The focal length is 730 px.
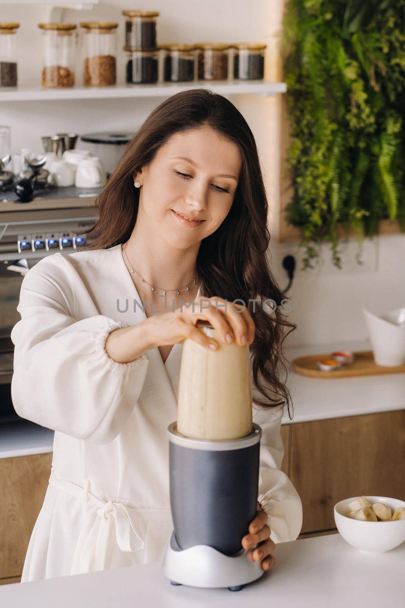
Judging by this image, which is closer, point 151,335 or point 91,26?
point 151,335

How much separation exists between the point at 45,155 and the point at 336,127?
3.31 ft

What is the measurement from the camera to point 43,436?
2.19m

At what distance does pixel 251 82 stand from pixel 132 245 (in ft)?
3.95

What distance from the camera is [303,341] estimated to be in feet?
9.50

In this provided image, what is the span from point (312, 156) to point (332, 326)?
707mm

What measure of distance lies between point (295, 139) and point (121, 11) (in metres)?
0.74

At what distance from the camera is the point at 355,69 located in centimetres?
247

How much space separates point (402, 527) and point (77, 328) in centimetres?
56

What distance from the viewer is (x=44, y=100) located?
2.46 meters

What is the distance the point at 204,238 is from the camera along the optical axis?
5.00ft

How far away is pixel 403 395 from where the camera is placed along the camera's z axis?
2408mm

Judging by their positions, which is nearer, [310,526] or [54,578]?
[54,578]

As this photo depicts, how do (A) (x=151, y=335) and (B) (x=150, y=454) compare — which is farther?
(B) (x=150, y=454)

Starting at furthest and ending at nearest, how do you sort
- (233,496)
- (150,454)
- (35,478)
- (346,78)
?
(346,78) → (35,478) → (150,454) → (233,496)

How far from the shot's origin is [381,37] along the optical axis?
252cm

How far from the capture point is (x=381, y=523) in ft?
3.43

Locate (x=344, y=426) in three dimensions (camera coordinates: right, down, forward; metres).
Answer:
(0.45, 0.39, 2.31)

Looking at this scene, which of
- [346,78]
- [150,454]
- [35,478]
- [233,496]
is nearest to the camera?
[233,496]

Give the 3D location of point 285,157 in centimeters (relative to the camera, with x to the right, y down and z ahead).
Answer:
(30, -53, 263)

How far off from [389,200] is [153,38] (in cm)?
102

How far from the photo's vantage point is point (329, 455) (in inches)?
91.7

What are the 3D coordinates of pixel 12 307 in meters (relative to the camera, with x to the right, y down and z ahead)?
(-0.57, 0.01, 2.17)
